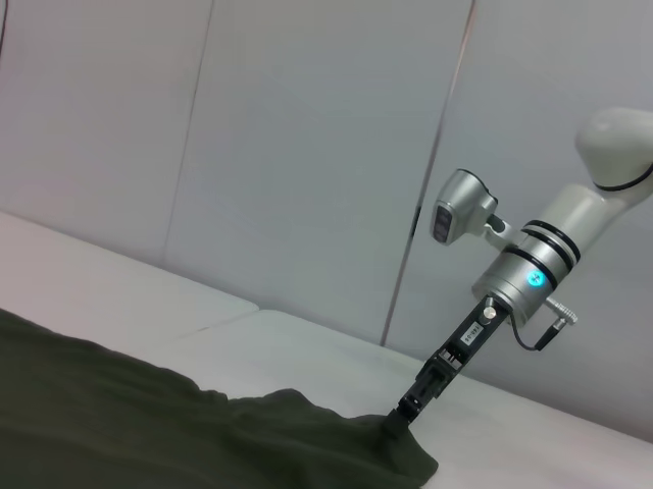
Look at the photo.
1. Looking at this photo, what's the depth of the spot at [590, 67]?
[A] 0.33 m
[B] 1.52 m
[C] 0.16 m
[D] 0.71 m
D
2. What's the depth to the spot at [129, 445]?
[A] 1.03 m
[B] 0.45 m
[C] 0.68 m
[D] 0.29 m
B
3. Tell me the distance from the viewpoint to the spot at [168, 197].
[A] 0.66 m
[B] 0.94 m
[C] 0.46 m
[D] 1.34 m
B
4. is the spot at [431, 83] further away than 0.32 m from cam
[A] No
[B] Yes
B
